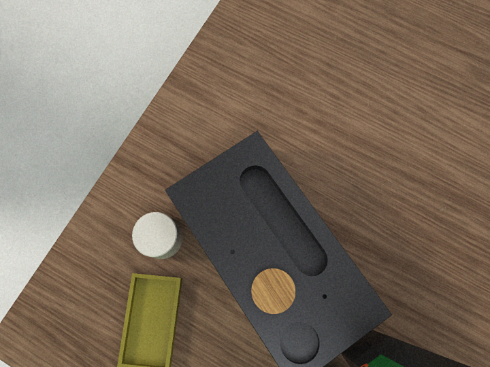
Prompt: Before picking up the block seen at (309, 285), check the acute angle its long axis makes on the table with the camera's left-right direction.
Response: 56°

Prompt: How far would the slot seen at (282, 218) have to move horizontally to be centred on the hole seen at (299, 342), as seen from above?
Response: 110 millimeters

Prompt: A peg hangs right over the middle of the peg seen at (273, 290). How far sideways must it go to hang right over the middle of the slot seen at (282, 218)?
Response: 66 millimeters

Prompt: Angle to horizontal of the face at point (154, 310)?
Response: 0°

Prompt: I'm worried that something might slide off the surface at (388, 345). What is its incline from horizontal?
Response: 90°

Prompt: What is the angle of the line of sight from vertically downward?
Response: 14°

